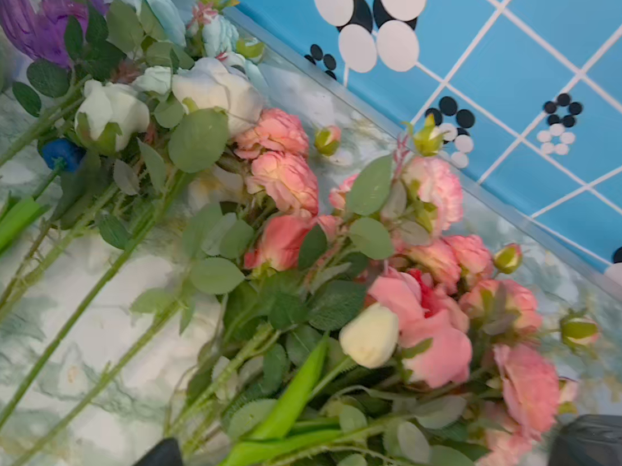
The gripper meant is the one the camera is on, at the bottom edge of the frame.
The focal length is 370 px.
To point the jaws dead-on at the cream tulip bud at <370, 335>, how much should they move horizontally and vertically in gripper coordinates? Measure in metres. right by 0.009 m, then down by 0.088 m
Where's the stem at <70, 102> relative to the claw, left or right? left
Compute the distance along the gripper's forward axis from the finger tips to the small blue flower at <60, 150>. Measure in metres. approx. 0.268 m
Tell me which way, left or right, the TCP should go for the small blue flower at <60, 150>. left
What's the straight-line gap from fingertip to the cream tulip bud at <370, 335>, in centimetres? approx. 17.8 cm
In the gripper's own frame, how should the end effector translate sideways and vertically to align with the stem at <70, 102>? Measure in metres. left by 0.270 m, then up by 0.044 m
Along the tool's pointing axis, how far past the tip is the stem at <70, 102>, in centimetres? approx. 30.4 cm
